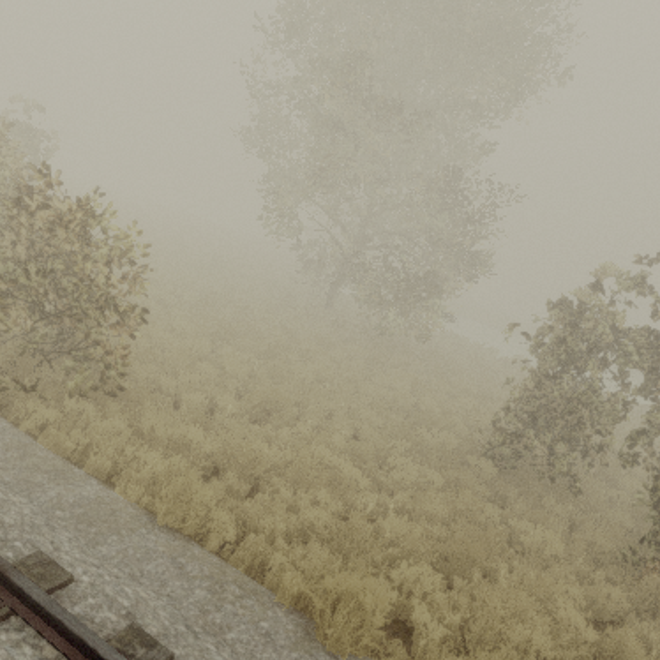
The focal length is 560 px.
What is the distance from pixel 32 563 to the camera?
162 inches

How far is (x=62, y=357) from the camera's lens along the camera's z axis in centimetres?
930

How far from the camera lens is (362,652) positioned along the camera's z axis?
4.83m

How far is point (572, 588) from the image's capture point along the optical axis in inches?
300

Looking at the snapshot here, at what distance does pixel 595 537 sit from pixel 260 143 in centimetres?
1924

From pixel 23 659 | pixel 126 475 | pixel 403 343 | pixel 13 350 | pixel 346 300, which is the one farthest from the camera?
pixel 346 300

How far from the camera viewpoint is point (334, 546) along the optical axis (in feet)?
22.3

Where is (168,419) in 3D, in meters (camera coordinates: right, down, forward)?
(-2.53, 1.40, 8.47)

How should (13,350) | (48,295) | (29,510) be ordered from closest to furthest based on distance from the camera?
1. (29,510)
2. (48,295)
3. (13,350)

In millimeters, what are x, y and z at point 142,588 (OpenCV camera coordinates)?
(-1595, 2189, 4519)

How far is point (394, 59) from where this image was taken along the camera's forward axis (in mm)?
19956

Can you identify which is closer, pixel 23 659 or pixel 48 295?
pixel 23 659

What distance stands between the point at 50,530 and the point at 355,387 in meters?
10.3

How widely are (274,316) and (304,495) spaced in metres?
12.5

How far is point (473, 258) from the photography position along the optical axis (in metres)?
19.8

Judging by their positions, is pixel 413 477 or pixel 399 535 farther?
pixel 413 477

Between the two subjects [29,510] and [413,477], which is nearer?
[29,510]

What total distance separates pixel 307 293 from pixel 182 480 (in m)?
22.6

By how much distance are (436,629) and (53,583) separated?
3862 millimetres

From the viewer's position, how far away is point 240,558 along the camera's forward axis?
610cm

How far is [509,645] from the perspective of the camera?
597 centimetres

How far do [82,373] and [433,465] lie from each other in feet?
21.1
